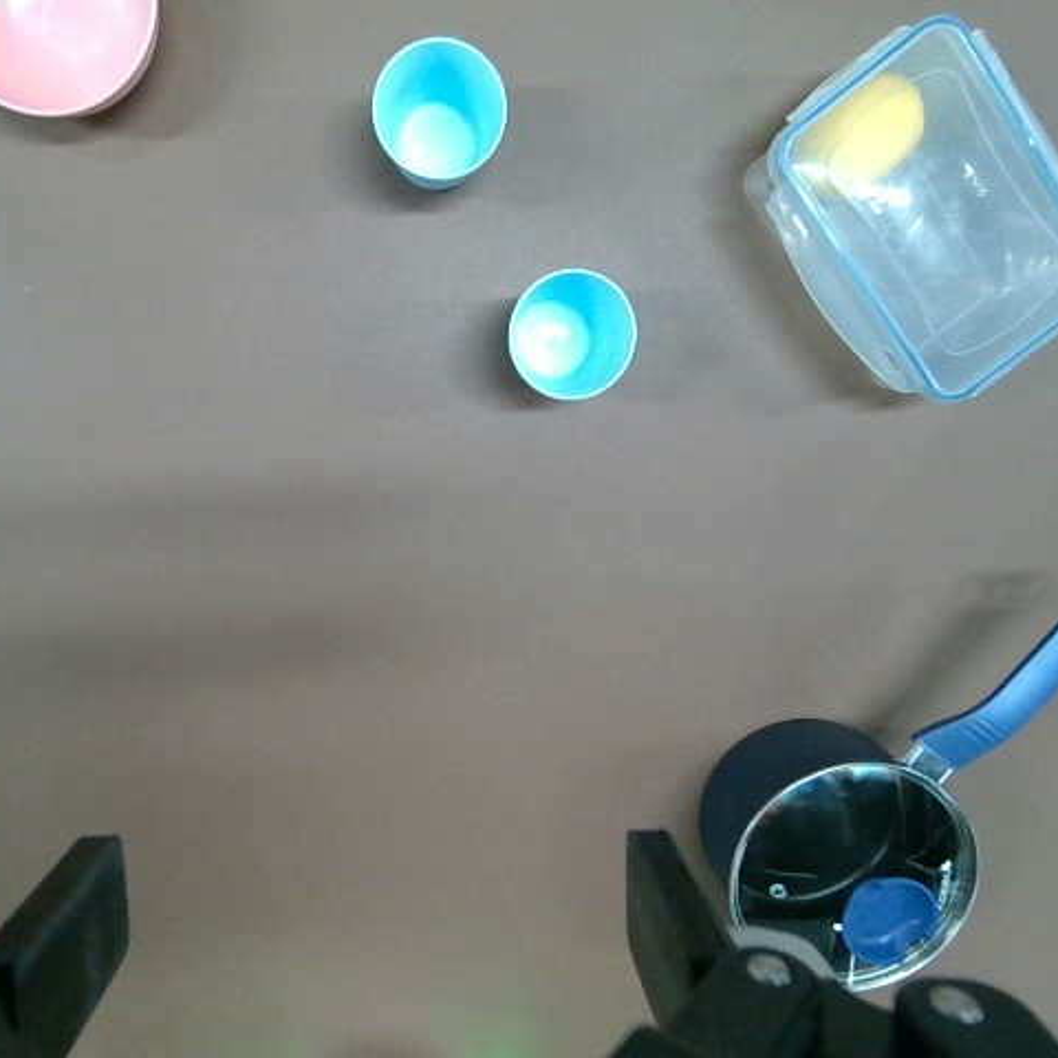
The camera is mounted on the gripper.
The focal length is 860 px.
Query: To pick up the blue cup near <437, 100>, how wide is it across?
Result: 3.1 inches
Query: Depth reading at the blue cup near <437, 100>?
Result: 21.6 inches
